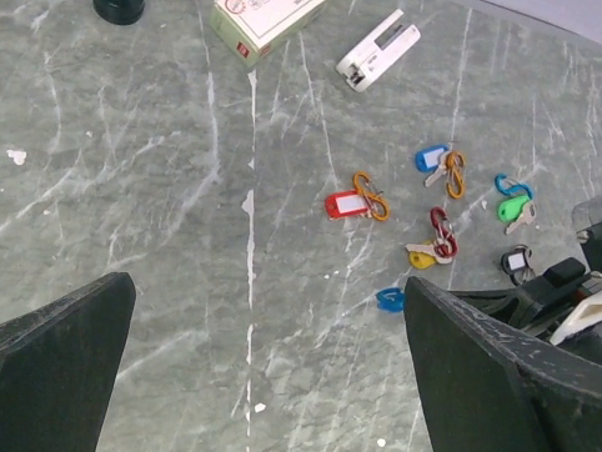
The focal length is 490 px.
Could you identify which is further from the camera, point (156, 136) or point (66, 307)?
point (156, 136)

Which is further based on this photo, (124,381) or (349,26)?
(349,26)

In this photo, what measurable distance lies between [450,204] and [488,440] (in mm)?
440

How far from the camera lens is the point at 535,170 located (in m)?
0.572

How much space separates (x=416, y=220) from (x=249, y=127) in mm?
185

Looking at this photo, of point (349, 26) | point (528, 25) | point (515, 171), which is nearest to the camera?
point (349, 26)

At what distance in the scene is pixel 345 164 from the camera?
46.4cm

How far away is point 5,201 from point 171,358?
0.536 feet

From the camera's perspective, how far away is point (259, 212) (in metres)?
0.416

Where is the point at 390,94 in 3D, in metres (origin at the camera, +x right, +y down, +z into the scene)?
(0.092, -0.137, 0.510)

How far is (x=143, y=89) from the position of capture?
40.1 cm

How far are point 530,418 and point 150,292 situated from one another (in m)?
0.327

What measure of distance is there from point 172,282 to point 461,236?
0.959 feet

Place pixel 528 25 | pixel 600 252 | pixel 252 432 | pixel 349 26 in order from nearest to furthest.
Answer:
1. pixel 600 252
2. pixel 252 432
3. pixel 349 26
4. pixel 528 25

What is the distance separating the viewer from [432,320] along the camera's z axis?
0.119 m

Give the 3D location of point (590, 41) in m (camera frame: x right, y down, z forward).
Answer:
(0.402, -0.256, 0.686)

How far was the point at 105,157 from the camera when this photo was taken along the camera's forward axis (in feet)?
1.230

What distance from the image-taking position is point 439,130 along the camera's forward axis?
20.66 inches

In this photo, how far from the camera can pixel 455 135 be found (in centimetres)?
53.3

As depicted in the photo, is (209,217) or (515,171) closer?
(209,217)

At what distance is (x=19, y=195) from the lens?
1.125 feet

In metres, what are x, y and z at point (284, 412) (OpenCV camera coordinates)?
(-0.013, 0.146, 0.382)

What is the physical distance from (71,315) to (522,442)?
92mm
